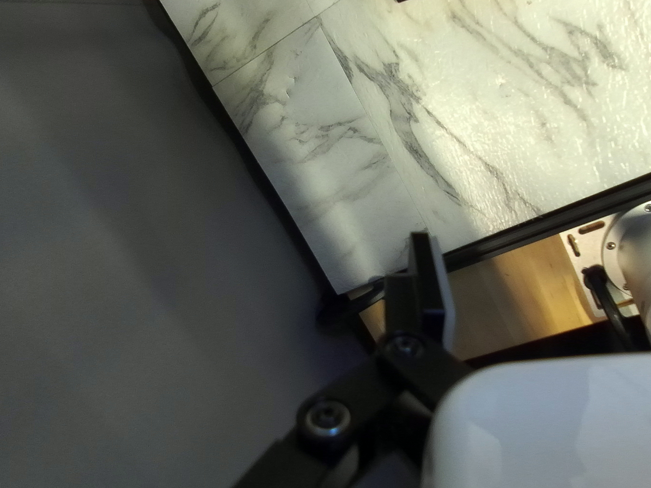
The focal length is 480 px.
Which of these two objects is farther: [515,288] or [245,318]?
[515,288]

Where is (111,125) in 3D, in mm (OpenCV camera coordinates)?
(-205, -114, 503)

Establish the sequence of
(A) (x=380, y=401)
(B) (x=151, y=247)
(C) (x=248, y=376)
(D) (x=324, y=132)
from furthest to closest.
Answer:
(D) (x=324, y=132)
(C) (x=248, y=376)
(B) (x=151, y=247)
(A) (x=380, y=401)

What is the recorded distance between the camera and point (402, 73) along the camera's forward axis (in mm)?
536

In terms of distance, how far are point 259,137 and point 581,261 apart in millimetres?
411

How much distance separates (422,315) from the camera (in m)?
0.110

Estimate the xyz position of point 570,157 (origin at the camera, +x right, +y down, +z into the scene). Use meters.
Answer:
(0.261, -0.093, 0.511)

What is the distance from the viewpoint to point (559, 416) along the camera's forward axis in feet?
0.228

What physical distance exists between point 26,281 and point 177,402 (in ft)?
0.513

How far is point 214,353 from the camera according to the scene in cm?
50.1

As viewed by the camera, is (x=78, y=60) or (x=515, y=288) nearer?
(x=78, y=60)

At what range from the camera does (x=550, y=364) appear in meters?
0.078

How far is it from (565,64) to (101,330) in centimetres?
49.1

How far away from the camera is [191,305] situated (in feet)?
1.638

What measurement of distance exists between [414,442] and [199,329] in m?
0.416

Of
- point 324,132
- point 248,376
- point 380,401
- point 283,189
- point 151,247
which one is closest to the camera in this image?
point 380,401

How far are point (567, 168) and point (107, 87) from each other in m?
0.482

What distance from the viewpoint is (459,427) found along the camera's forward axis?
7.1 cm

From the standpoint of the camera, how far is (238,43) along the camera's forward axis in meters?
0.582

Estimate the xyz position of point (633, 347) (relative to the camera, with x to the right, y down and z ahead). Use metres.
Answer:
(0.346, 0.116, 0.526)

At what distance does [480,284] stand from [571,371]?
0.558 metres

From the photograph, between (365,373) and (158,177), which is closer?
(365,373)

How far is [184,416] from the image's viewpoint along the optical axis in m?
0.445
